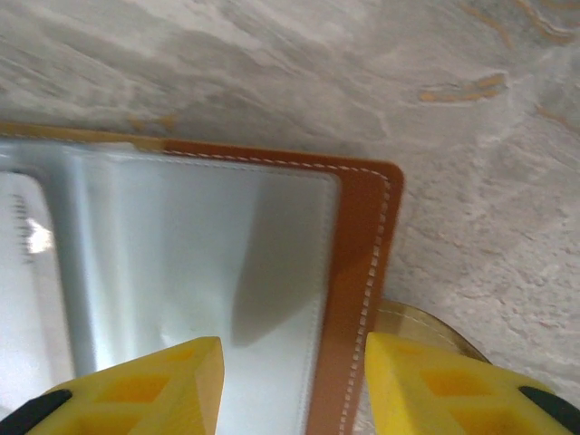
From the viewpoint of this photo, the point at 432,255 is 11.0 centimetres away.
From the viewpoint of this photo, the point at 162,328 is 9.8 centimetres away.
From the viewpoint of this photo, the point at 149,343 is 9.9 centimetres away.
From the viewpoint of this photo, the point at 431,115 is 9.5 centimetres away.
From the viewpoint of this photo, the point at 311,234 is 9.3 centimetres away.
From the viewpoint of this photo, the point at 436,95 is 9.3 centimetres away.
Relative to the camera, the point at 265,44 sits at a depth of 8.4 centimetres.
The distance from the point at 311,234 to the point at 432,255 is 4.3 centimetres.
